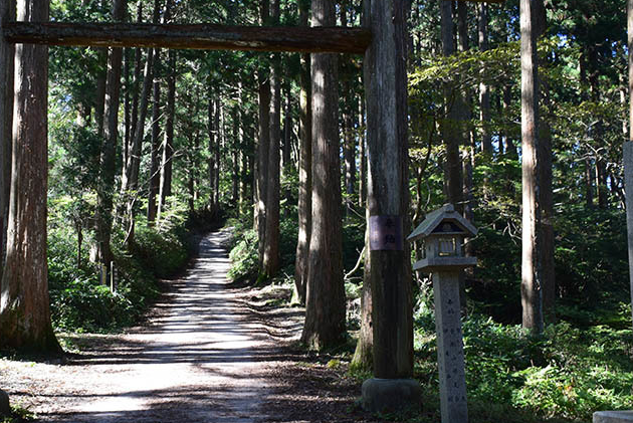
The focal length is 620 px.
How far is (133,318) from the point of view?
17.5 m

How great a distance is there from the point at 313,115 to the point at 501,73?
610 centimetres

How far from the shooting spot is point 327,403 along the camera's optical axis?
7941 millimetres

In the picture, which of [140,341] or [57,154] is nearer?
[140,341]

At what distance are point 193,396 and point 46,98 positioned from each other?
650cm

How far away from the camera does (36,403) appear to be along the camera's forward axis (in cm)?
756

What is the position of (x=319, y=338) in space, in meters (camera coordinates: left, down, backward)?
(-0.03, 2.48, -12.07)

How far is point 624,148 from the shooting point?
5428 millimetres

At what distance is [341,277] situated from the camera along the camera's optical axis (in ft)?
39.3

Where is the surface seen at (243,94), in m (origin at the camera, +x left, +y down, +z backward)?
(3.67, -5.82, -30.81)

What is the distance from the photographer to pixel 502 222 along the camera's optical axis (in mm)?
25520

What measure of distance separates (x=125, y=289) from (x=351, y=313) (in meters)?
7.40

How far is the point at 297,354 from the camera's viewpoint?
11.9 metres

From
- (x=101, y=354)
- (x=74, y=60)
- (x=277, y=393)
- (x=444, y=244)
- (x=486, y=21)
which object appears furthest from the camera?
(x=486, y=21)

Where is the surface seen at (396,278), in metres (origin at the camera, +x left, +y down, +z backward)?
(-0.91, 0.78, -7.26)

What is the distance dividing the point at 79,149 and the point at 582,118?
45.7 ft

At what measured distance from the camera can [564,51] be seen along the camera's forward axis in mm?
28011

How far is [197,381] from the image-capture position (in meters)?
9.36

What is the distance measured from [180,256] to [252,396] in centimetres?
2661

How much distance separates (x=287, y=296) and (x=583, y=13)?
16.4m

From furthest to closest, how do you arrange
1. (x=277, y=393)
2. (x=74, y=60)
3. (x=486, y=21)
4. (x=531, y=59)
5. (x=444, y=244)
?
(x=486, y=21), (x=74, y=60), (x=531, y=59), (x=277, y=393), (x=444, y=244)

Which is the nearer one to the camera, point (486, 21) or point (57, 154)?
point (57, 154)
